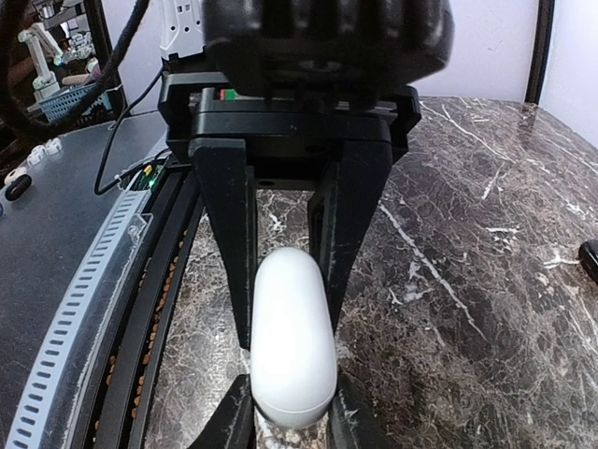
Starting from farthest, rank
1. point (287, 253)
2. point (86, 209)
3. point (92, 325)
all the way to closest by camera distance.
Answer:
point (86, 209) → point (92, 325) → point (287, 253)

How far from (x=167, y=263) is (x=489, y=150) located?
457 mm

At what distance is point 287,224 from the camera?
317mm

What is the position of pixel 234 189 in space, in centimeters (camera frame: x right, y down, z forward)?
(-2.0, -1.3, 11.4)

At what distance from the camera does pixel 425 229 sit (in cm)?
29.4

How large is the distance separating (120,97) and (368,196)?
71.2 centimetres

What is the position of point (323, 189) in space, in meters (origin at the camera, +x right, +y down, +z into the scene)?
(0.014, -0.015, 0.132)

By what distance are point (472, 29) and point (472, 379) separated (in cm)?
70.6

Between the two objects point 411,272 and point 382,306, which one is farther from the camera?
point 411,272

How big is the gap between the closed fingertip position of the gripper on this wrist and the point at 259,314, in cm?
2.6

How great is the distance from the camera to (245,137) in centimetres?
11.0

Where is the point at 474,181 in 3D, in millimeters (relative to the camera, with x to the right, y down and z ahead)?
(228, -55, 350)

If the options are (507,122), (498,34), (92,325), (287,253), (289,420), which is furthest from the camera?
(498,34)

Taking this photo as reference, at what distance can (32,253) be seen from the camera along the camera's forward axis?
1.020ft

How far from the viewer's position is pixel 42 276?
280 mm

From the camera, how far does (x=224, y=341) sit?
22.2cm

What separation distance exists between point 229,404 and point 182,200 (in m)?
0.320

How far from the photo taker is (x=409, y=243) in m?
0.283

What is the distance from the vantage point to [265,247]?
0.294 m

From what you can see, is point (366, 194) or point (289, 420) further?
point (366, 194)

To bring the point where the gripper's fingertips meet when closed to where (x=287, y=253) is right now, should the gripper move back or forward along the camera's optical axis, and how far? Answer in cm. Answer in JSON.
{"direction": "forward", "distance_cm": 2.1}

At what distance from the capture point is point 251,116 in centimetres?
10.9

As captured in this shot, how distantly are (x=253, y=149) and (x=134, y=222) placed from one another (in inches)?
10.84

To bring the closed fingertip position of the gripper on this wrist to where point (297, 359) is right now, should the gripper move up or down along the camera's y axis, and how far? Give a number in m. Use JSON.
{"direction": "up", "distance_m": 0.017}

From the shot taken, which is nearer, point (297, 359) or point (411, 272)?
point (297, 359)

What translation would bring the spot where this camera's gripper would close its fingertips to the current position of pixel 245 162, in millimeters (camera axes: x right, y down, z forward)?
(-16, -75, 19)

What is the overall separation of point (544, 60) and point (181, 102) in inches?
33.55
